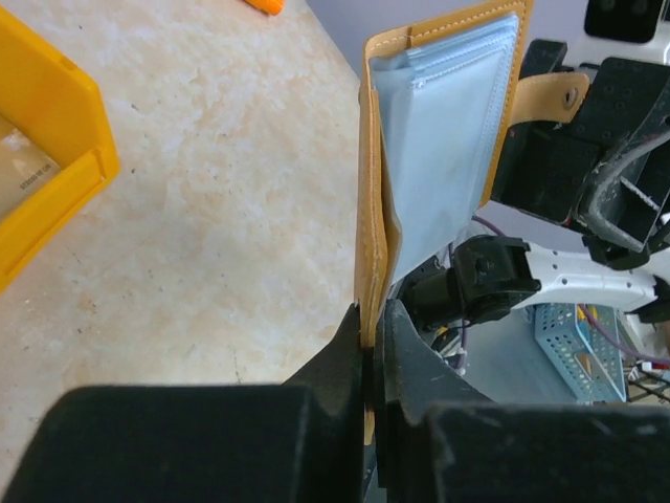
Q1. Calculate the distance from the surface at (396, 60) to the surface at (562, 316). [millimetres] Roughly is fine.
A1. The actual distance between the surface at (396, 60) and the surface at (562, 316) is close to 815 mm.

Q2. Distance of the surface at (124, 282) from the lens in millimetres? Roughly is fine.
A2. In this image, the depth of the surface at (124, 282) is roughly 325 mm.

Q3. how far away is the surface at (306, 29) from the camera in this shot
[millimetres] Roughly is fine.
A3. Relative to the camera, the surface at (306, 29) sits at a depth of 622 mm.

